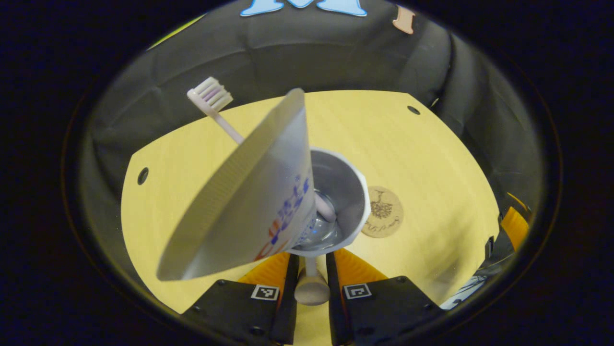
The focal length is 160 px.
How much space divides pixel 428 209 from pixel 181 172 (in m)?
0.527

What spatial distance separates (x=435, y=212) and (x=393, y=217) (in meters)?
0.117

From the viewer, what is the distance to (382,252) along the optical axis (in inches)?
7.57

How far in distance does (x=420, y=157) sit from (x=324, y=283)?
1.185 feet

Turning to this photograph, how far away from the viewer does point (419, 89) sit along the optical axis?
1.412 ft

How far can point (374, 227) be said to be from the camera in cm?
21.2

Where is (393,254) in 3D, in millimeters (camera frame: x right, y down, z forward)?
(135, 139, 189)

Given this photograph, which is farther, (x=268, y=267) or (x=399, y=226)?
(x=399, y=226)

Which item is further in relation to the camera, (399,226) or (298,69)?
(298,69)

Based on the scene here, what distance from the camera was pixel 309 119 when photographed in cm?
33.5

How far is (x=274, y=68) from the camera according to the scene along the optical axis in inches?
14.28

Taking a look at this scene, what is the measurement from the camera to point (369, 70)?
1.373 ft

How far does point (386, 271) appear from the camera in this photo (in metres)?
0.174

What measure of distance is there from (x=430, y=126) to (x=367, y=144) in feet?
1.032

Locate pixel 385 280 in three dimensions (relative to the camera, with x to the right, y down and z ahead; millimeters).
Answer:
(48, 73, 66)

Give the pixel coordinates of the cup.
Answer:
(343,202)

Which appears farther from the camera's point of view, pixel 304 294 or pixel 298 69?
pixel 298 69

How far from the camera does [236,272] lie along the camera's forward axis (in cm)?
16.8
